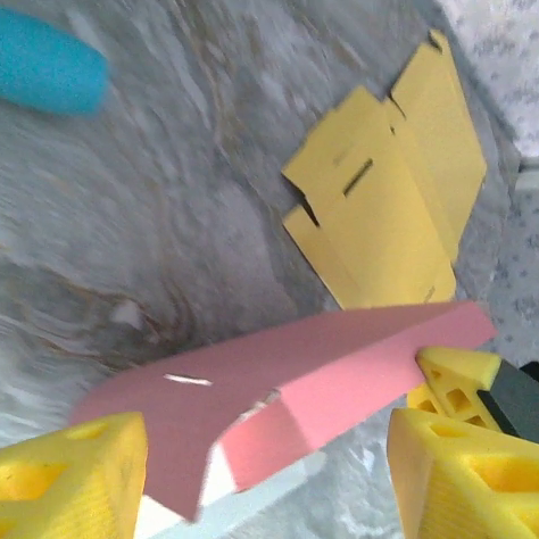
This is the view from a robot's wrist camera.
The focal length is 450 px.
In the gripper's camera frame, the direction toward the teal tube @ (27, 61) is up.
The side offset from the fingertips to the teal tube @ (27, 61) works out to 116 mm to the left.
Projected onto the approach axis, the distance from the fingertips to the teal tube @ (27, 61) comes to 167 mm.
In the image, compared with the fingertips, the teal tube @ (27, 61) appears higher.
